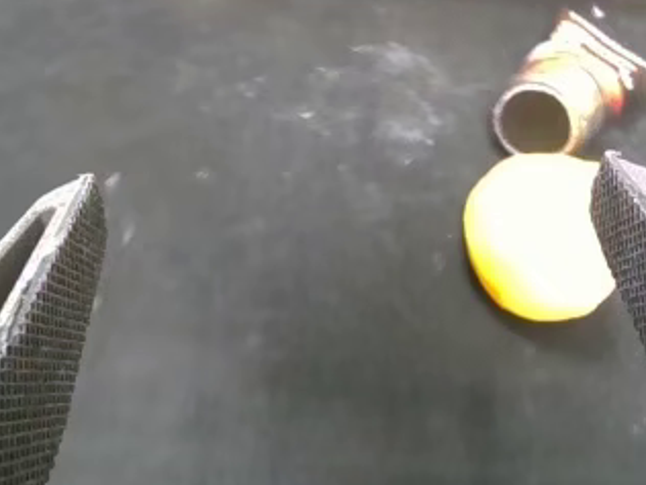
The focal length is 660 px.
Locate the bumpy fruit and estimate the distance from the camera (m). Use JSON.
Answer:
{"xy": [532, 244], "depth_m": 0.275}

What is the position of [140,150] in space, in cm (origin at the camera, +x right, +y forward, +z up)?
(-8.8, 31.1, 4.4)

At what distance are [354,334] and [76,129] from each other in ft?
0.535

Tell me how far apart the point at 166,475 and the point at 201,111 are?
172 mm

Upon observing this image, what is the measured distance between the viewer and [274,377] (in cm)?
27.4

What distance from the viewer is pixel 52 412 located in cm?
9.8

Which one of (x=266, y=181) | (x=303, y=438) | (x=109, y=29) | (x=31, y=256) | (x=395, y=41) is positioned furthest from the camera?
(x=395, y=41)

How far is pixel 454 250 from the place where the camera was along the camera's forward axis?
0.317m

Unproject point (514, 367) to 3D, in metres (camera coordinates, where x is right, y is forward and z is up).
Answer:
(0.083, 0.295, -0.054)

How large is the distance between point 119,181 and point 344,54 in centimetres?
14.3

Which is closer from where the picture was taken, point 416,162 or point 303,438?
point 303,438

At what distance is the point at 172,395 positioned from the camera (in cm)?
26.4

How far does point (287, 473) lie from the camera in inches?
10.19

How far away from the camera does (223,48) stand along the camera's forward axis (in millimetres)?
348

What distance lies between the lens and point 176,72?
33.6 centimetres

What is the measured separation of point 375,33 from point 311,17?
37mm

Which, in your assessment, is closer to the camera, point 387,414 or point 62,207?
point 62,207

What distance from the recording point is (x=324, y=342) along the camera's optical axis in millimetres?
285
